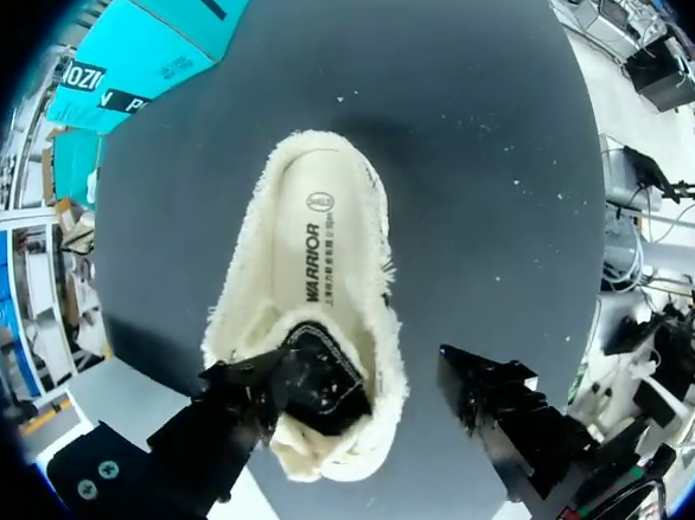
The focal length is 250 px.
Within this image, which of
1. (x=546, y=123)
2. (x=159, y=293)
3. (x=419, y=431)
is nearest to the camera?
(x=546, y=123)

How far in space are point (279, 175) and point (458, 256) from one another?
4.95 inches

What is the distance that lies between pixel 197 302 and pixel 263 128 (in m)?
0.169

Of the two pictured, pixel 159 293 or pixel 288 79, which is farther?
pixel 159 293

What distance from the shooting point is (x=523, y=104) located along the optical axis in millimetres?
134

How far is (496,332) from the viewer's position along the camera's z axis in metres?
0.162

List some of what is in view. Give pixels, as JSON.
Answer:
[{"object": "shoe", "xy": [317, 243]}]

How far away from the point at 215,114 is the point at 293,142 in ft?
0.453

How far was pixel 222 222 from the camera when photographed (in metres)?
0.193

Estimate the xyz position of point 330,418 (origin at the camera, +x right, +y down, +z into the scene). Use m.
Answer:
(-0.010, 0.079, 0.107)

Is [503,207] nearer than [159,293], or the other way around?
[503,207]

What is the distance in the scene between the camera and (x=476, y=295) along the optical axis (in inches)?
6.40

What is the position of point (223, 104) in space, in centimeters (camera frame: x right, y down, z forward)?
(-11.9, -14.4, 18.0)

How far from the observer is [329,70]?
0.160 metres

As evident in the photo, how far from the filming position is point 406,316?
174 mm

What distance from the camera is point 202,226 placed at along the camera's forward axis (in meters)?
0.198

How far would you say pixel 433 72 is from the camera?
145mm

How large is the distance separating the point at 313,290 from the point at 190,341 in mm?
199
